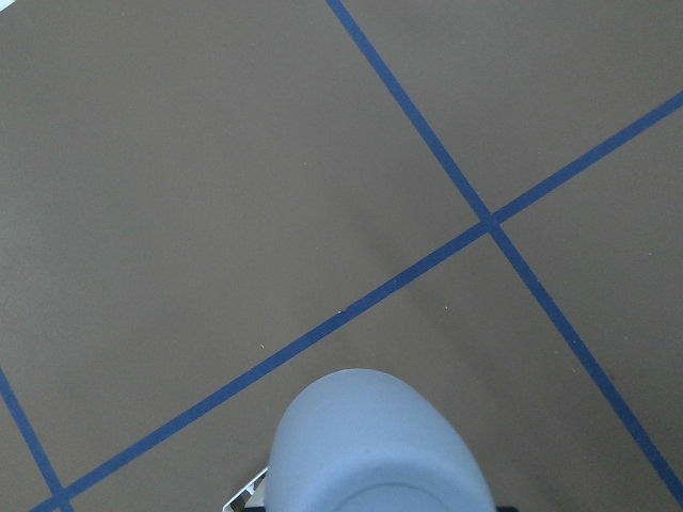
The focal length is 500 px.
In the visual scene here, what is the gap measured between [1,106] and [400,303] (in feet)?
1.279

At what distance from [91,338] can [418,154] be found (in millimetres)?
307

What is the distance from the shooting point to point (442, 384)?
378 millimetres

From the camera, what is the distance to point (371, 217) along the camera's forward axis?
0.398 meters

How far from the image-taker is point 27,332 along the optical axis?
1.350ft

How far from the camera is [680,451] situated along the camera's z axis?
1.179 feet

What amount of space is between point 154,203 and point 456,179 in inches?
9.81

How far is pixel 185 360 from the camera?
1.305 ft

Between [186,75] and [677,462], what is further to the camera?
[186,75]

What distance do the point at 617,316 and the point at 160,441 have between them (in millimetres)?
366

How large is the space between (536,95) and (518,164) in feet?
0.194

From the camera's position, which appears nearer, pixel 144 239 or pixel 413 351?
pixel 413 351

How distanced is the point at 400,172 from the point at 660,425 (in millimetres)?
270

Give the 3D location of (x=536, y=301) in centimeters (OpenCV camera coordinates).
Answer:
(14.9, 3.3, 37.9)

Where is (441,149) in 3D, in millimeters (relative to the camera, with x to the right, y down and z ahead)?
(80, -87, 399)

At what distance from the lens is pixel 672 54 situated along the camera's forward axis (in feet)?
1.285

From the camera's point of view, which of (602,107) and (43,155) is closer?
(602,107)

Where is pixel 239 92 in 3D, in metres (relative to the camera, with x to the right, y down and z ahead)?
(-0.086, -0.140, 0.419)

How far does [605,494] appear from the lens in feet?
1.181

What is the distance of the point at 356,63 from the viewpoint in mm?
413

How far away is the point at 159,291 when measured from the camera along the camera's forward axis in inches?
15.97
